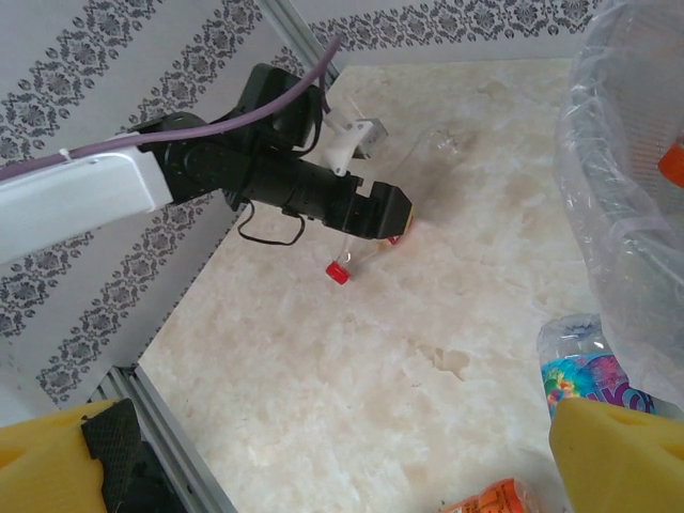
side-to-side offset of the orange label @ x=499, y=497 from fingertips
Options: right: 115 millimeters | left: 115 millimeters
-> right: 115 millimeters
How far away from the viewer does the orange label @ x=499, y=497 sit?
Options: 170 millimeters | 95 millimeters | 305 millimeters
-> 305 millimeters
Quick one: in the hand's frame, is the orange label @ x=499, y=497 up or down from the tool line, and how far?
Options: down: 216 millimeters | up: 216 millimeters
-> down: 216 millimeters
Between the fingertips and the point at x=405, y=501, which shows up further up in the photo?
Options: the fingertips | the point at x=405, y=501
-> the fingertips
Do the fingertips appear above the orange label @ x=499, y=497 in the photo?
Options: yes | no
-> yes
